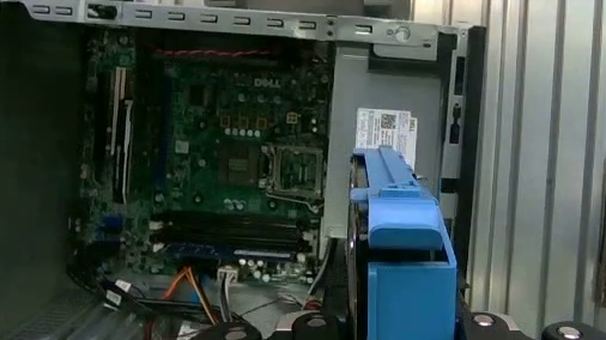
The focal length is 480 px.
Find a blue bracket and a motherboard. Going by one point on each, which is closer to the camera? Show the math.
Blue bracket: pixel (412, 293), depth: about 11.0 cm
Motherboard: pixel (207, 134), depth: about 47.5 cm
Comparison: 11.0 < 47.5
Answer: blue bracket
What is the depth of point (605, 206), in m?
0.50
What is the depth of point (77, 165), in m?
0.47
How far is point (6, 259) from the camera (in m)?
0.36
